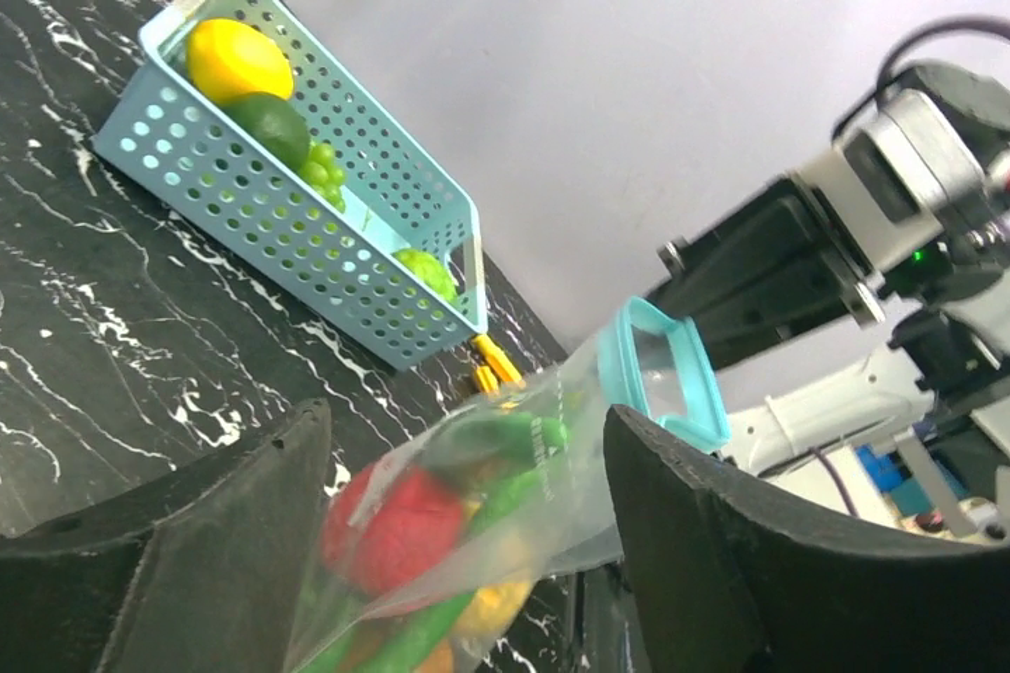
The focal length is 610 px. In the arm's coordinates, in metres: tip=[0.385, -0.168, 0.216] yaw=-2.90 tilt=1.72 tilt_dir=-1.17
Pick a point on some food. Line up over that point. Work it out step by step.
Food: pixel (421, 262)
Spot straight below the gripper: (71, 659)
Gap right in the picture ≈ 0.078 m
Gap up in the picture ≈ 0.305 m
Picture right, in the arm's axes = (cos(yaw), sin(yaw)) = (cos(-2.90), sin(-2.90)) = (-0.971, -0.239)
Picture up, in the arm's axes = (-sin(yaw), cos(yaw)) = (0.239, -0.971)
Move = gap right × picture right + gap up × picture up = 0.078 × (-0.971, -0.239) + 0.305 × (0.239, -0.971) = (-0.003, -0.315) m
New position = tip + move = (0.385, -0.168) + (-0.003, -0.315) = (0.382, -0.483) m
Distance to move = √((-0.003)² + (-0.315)²) = 0.315 m
Lined up already (within 0.02 m)? 0.315 ≥ 0.02, so no
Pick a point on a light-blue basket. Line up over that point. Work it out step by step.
Light-blue basket: pixel (173, 143)
Spot straight below the gripper: (71, 659)
Gap right in the picture ≈ -0.100 m, ignoring height (the point only appears right of the landing spot because of the viewpoint)
Gap up in the picture ≈ 0.250 m
Picture right, in the arm's axes = (cos(yaw), sin(yaw)) = (cos(-2.90), sin(-2.90)) = (-0.971, -0.239)
Picture up, in the arm's axes = (-sin(yaw), cos(yaw)) = (0.239, -0.971)
Move = gap right × picture right + gap up × picture up = -0.100 × (-0.971, -0.239) + 0.250 × (0.239, -0.971) = (0.157, -0.219) m
New position = tip + move = (0.385, -0.168) + (0.157, -0.219) = (0.542, -0.387) m
Distance to move = √(0.157² + (-0.219)²) = 0.269 m
Lined up already (within 0.02 m)? 0.269 ≥ 0.02, so no
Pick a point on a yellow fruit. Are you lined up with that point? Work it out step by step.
Yellow fruit: pixel (234, 62)
Spot straight below the gripper: (71, 659)
Gap right in the picture ≈ -0.111 m, ignoring height (the point only appears right of the landing spot because of the viewpoint)
Gap up in the picture ≈ 0.377 m
Picture right, in the arm's axes = (cos(yaw), sin(yaw)) = (cos(-2.90), sin(-2.90)) = (-0.971, -0.239)
Picture up, in the arm's axes = (-sin(yaw), cos(yaw)) = (0.239, -0.971)
Move = gap right × picture right + gap up × picture up = -0.111 × (-0.971, -0.239) + 0.377 × (0.239, -0.971) = (0.198, -0.340) m
New position = tip + move = (0.385, -0.168) + (0.198, -0.340) = (0.583, -0.508) m
Distance to move = √(0.198² + (-0.340)²) = 0.393 m
Lined up (within 0.02 m)? 0.393 ≥ 0.02, so no
